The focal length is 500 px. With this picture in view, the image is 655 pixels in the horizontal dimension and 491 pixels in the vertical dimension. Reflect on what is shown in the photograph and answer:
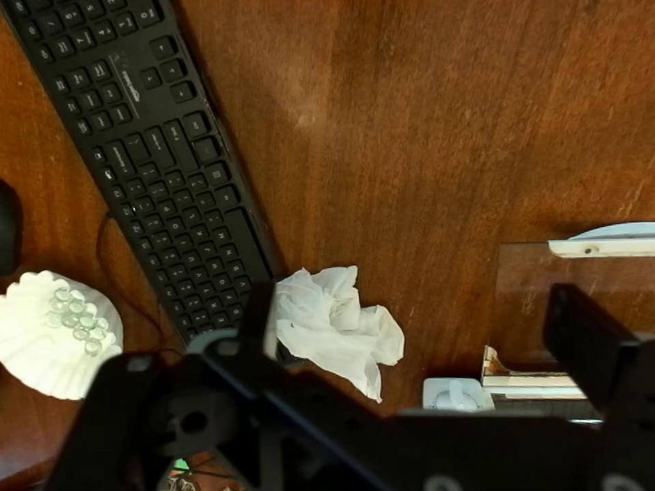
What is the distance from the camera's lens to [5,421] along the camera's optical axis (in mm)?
659

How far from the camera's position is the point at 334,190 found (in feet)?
1.583

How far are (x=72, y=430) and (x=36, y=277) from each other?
18.81 inches

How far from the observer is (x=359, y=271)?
0.521 m

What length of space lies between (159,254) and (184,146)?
4.58 inches

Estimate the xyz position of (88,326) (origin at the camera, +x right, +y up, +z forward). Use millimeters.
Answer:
(-272, -92, 563)

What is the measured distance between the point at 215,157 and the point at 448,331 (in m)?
0.305

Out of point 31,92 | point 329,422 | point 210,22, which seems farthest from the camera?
point 31,92

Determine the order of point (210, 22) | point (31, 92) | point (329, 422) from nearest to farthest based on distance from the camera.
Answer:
point (329, 422) < point (210, 22) < point (31, 92)

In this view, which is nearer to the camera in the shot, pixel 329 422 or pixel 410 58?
pixel 329 422

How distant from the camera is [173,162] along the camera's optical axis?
0.456 metres

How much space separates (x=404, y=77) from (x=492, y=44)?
0.244 feet

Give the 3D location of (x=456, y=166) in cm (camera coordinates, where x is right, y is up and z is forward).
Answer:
(11.9, 7.3, 46.6)

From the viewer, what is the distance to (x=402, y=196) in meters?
0.482

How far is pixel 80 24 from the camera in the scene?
0.410 m

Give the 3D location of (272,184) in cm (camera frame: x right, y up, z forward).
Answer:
(-5.3, 5.9, 48.3)

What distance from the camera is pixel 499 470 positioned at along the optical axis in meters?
0.083

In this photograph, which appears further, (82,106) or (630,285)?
(630,285)

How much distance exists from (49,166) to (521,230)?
18.34 inches

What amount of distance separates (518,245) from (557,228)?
0.130ft

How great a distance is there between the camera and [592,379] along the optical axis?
0.135 metres

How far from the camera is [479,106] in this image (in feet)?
1.448

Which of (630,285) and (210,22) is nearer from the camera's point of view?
(210,22)
